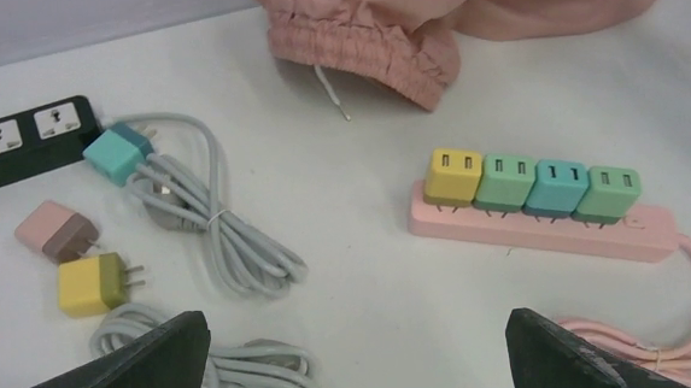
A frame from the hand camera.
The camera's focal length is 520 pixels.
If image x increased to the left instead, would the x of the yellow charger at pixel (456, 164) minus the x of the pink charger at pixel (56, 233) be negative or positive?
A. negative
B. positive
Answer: A
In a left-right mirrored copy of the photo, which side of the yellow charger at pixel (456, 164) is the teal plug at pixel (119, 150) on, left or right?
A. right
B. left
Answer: A
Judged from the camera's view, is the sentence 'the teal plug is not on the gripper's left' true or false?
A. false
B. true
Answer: A
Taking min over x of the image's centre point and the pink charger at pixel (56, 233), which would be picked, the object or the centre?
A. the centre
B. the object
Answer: B
